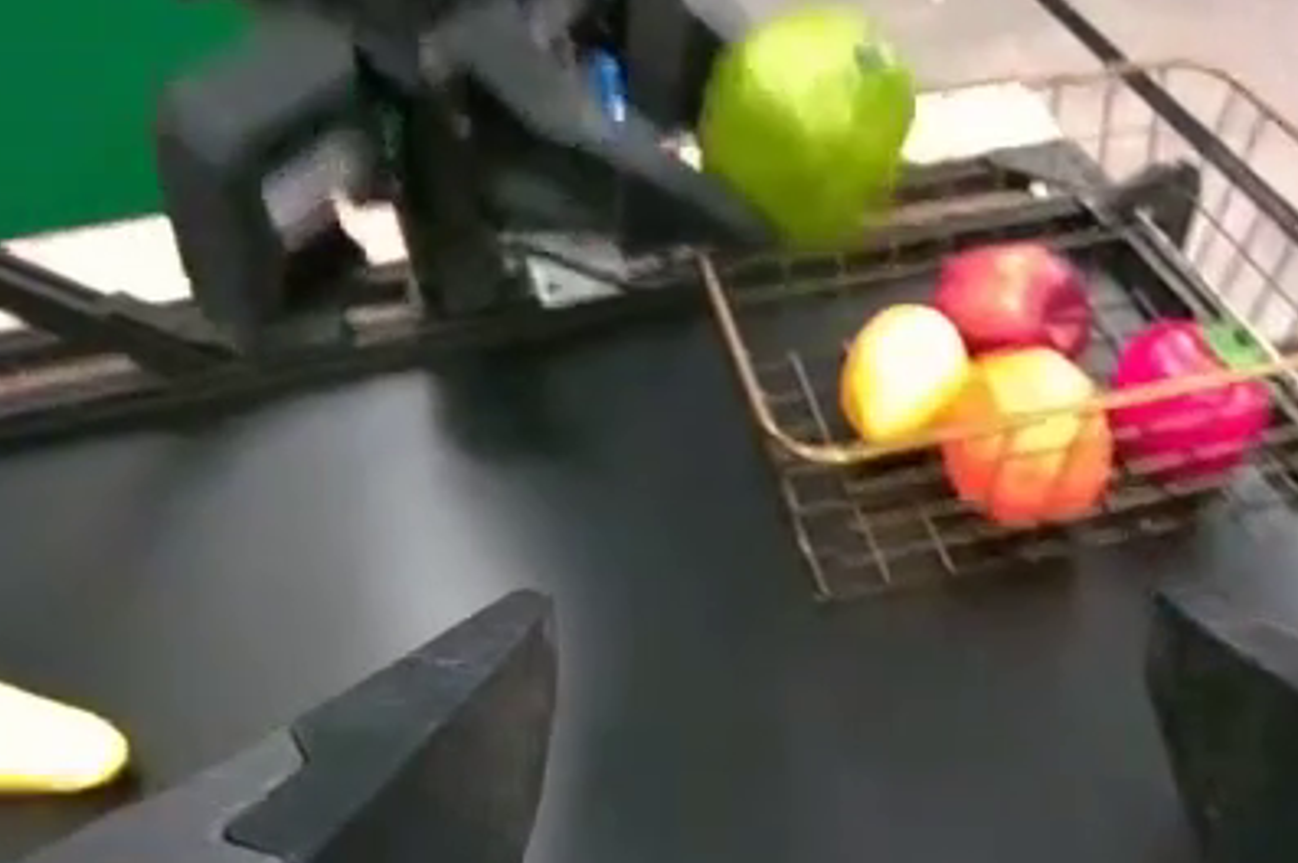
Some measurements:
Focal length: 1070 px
**What's the grasp width for the green fruit?
(1) 44 millimetres
(2) 84 millimetres
(3) 161 millimetres
(4) 308 millimetres**
1

